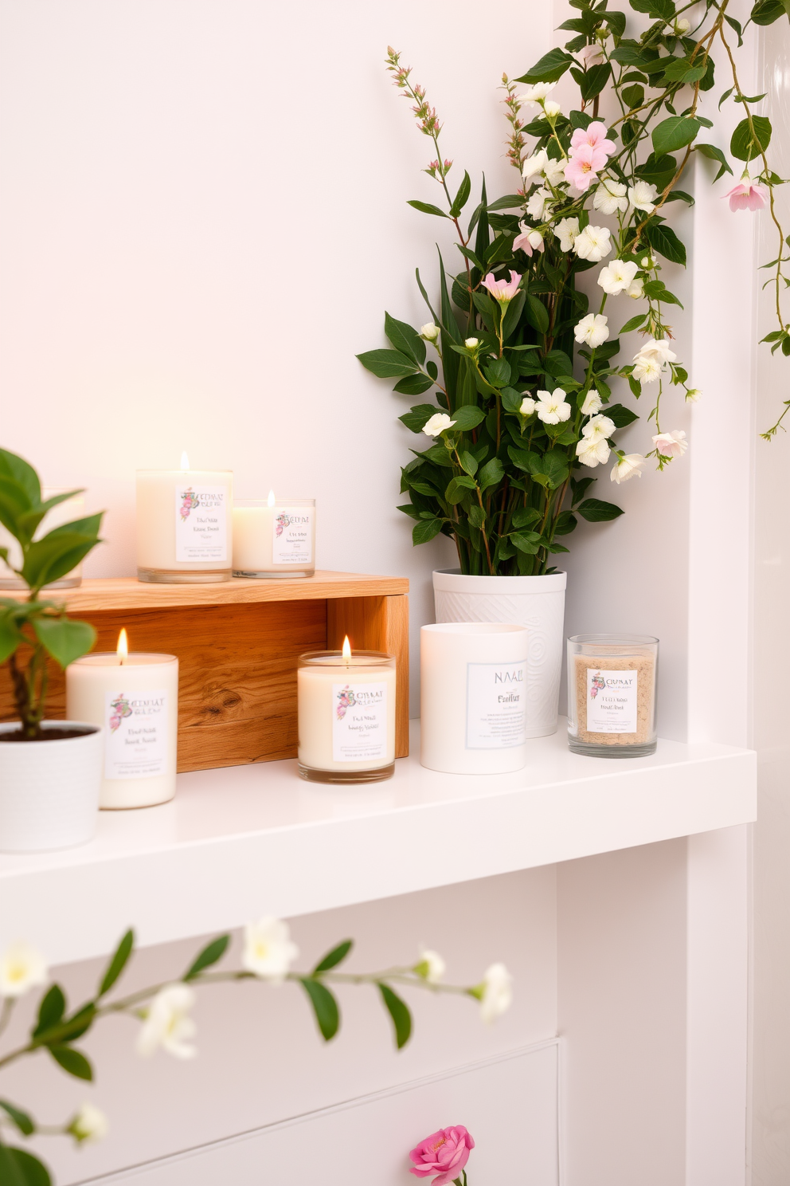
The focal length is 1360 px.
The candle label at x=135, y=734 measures 0.04 meters across.
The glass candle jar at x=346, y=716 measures 0.07 meters across.
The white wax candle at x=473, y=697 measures 0.08 meters across.
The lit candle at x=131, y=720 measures 0.08 meters across.
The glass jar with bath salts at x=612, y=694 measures 0.07 meters across.
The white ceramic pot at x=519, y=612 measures 0.12 meters across.
